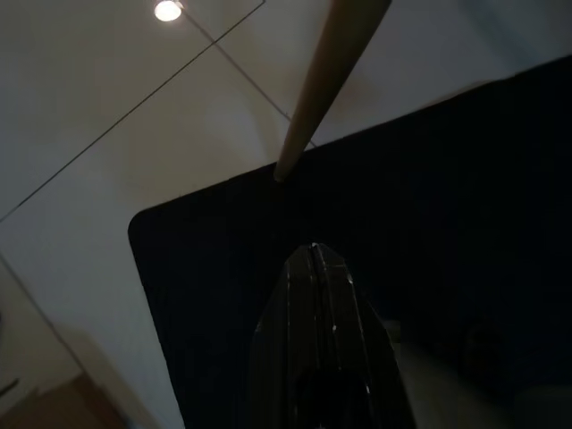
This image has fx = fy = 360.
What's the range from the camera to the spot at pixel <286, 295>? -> 8.3 centimetres
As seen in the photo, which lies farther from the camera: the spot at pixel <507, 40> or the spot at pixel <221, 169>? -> the spot at pixel <507, 40>
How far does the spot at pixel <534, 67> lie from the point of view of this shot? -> 78.5 centimetres
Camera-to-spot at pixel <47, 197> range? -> 64.9 centimetres
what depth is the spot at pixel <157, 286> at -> 61.3 centimetres
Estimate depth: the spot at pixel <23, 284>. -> 60.8 centimetres
